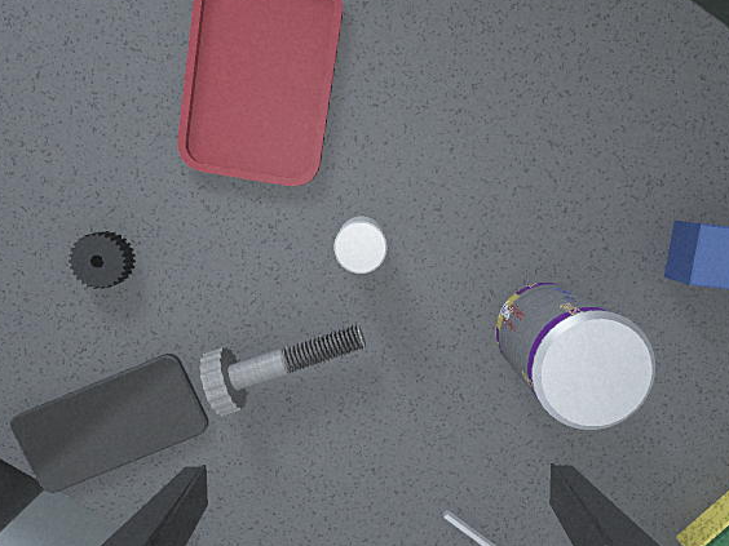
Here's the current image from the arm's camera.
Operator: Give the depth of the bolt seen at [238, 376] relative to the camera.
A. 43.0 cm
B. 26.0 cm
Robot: A
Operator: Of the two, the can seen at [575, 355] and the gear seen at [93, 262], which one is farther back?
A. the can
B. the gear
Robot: B
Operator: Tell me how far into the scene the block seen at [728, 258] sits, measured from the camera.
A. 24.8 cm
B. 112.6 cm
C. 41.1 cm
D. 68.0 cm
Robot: C
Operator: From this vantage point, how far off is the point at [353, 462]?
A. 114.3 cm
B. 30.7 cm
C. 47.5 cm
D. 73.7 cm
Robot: C
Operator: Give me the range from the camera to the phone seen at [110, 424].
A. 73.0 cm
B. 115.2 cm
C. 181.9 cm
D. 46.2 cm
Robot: D
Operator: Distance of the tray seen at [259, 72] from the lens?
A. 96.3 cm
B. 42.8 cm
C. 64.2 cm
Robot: B
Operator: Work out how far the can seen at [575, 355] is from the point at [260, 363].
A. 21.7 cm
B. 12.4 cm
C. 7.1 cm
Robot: A
